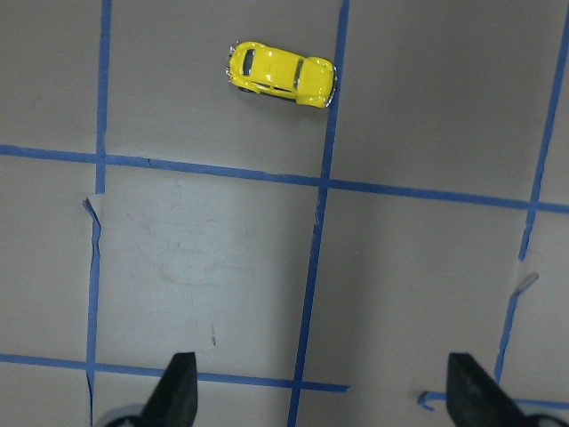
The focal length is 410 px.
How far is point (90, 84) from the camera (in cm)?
43.0
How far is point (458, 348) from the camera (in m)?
0.498
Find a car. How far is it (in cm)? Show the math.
Location: (260, 68)
Edge pixels: (228, 61), (335, 86)
Apparent size = sqrt((335 - 228)^2 + (86 - 61)^2) = 110 px
True size ≈ 11.2 cm
Depth = focal length * true size / apparent size = 410 * 11.2 / 110 = 41.7 cm
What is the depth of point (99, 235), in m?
0.456
